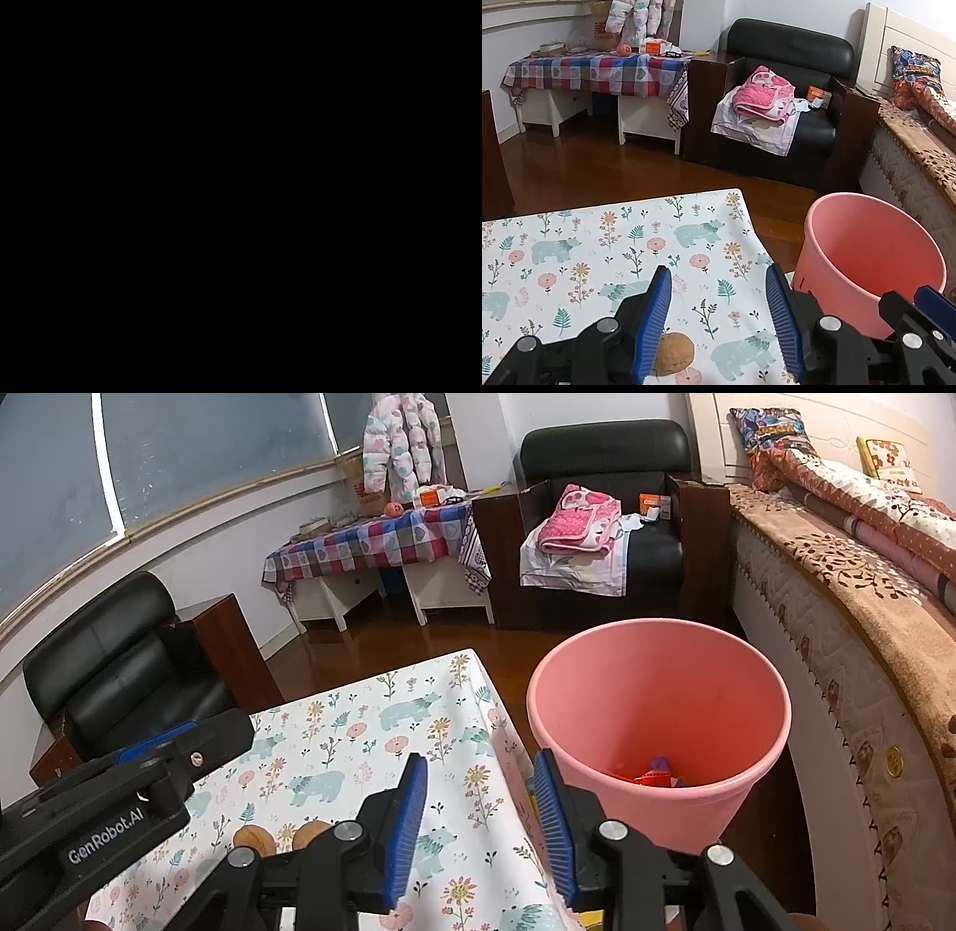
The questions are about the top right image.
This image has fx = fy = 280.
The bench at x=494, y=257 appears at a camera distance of 265 mm.
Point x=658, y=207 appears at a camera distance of 378 mm.
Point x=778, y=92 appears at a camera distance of 1318 mm.
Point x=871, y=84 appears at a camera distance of 1547 mm.
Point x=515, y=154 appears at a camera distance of 1432 mm.
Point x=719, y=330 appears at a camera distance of 250 mm.
